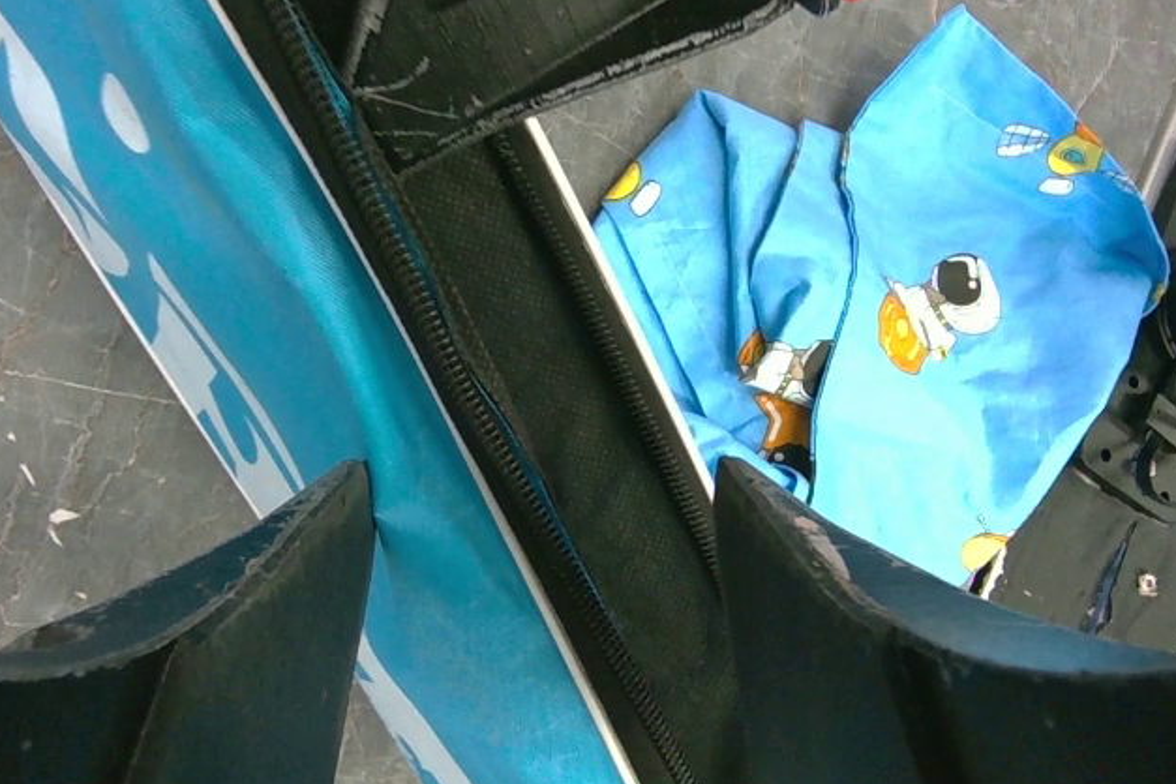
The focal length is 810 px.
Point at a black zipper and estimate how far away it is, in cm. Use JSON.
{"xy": [400, 267], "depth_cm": 12.9}
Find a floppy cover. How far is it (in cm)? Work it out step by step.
Position in the image: (891, 278)
Endpoints: (693, 99), (1070, 454)
Apparent size = sqrt((1070 - 693)^2 + (454 - 99)^2) = 518 px
True size ≈ 21.6 cm
Depth = focal length * true size / apparent size = 810 * 21.6 / 518 = 33.8 cm
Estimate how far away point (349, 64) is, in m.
0.129
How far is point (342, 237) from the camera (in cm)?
13.3
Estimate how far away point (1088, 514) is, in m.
0.377
